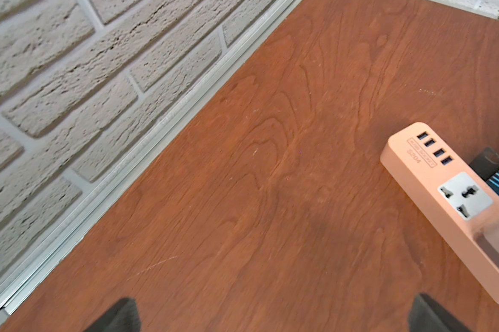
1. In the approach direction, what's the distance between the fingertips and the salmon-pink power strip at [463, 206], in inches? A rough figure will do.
5
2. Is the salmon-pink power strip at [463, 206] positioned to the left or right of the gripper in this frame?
right
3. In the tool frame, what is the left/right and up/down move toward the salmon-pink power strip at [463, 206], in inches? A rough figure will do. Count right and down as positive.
(6, 3)
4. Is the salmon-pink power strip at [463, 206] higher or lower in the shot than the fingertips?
higher
